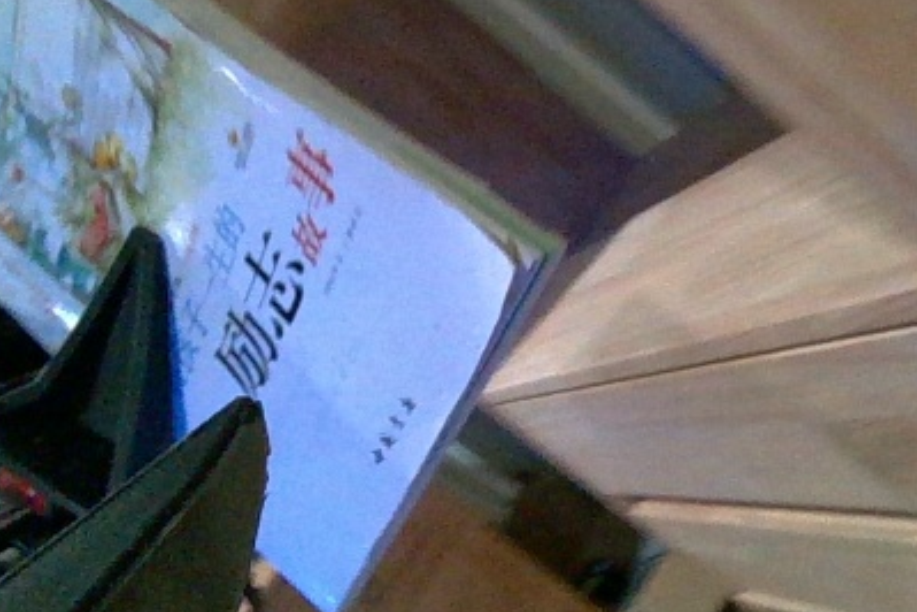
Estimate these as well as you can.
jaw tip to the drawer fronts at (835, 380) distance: 13.6 inches.
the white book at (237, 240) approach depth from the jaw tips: 4.7 inches.
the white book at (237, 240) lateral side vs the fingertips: Left.
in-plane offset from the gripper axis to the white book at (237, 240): 3.5 inches left, then 1.9 inches down.
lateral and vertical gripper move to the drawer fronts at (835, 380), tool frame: 4.7 inches right, then 8.0 inches down.
